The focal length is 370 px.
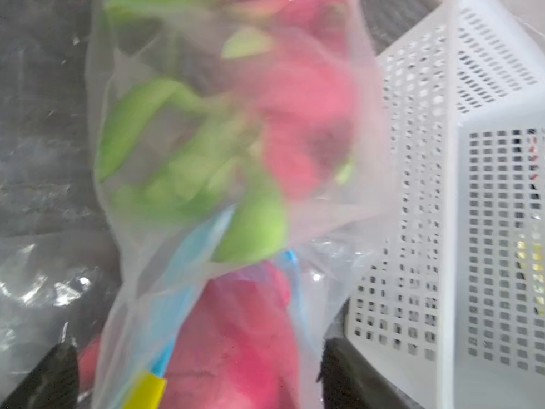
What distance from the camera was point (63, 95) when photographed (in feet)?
0.681

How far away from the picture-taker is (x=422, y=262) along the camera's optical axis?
0.314 m

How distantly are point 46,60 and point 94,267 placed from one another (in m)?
0.124

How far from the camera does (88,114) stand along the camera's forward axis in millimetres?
218

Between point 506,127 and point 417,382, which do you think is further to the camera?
point 506,127

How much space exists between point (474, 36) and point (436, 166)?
16.3cm

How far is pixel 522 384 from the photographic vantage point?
46.4 cm

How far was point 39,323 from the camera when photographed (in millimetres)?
199

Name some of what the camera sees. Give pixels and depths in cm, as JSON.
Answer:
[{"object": "slider", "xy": [142, 399], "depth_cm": 11.1}]

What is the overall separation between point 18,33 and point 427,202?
312 mm

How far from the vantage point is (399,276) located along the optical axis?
1.081ft

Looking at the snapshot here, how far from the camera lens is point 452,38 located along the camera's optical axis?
32.4cm

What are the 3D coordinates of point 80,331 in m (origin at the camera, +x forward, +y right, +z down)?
(0.215, -0.115, 0.071)

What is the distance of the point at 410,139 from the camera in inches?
13.88

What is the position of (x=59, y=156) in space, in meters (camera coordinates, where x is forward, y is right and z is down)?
(0.207, -0.130, -0.027)

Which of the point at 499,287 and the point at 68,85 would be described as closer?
the point at 68,85

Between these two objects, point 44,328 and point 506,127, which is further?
point 506,127
